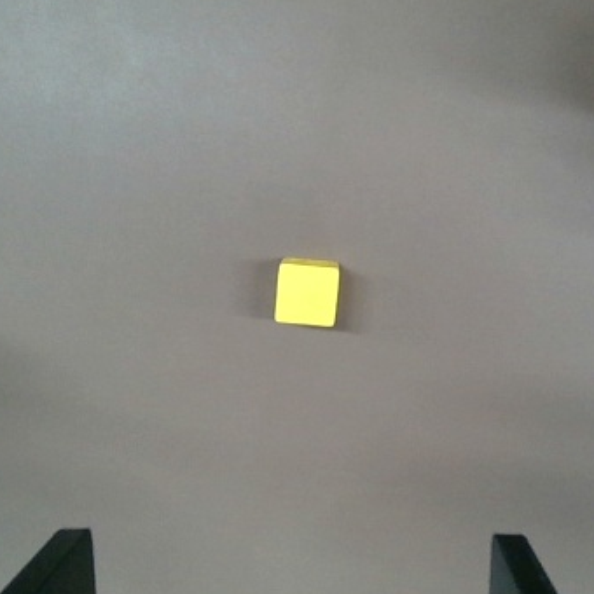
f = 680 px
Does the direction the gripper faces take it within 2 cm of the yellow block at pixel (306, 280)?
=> No.
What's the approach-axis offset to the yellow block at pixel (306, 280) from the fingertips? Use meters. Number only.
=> 0.397
